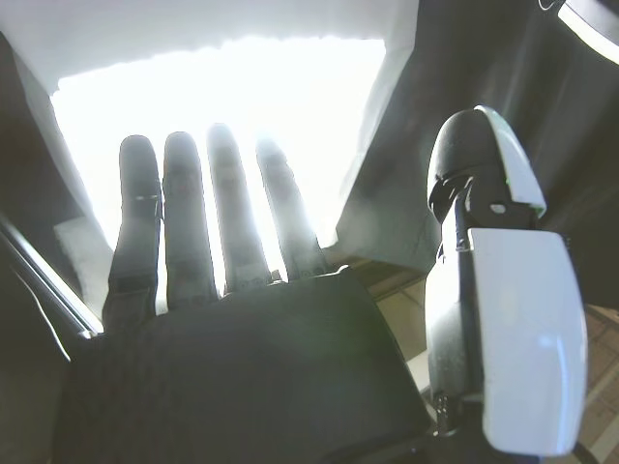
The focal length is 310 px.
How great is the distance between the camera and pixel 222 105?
44.0 cm

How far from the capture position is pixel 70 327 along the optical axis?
37.1 cm

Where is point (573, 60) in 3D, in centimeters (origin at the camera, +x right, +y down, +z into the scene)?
(55.3, -39.8, 60.9)

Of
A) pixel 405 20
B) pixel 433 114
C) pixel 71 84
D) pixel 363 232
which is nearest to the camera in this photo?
pixel 71 84

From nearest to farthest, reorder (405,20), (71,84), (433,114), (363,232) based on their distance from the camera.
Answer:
(71,84) < (405,20) < (433,114) < (363,232)

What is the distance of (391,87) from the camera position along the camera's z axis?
60.1cm

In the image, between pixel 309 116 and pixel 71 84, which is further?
pixel 309 116

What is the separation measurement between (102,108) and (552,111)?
2.914 ft

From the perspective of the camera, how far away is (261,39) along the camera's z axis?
0.398m

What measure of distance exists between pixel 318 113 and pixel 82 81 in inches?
13.97

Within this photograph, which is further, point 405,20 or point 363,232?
point 363,232

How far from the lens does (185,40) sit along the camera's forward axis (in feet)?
1.162

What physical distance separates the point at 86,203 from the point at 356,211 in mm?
675

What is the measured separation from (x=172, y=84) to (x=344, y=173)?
446 millimetres

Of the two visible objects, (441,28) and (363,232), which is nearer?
(441,28)

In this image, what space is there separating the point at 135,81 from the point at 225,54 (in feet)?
0.382

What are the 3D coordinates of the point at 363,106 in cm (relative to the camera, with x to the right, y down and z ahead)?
(10.1, -27.9, 60.2)

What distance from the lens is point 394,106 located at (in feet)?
2.248

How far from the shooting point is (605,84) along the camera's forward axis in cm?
60.3

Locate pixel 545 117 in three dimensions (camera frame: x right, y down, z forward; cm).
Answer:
(55.2, -30.9, 69.4)

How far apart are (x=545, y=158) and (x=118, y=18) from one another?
2.937 feet

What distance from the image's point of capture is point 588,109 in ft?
2.100

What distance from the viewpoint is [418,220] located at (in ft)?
2.823
